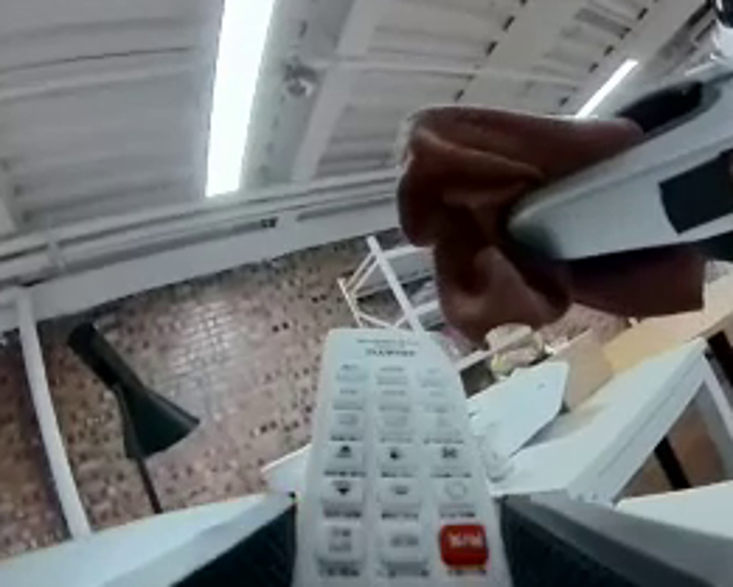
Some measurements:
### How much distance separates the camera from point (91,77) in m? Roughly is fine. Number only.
1.4

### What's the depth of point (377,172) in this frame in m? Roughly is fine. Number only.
3.2

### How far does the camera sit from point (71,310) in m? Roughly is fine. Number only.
2.4

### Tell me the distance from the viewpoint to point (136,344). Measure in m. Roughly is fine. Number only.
2.5

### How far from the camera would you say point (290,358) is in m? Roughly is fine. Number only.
2.8

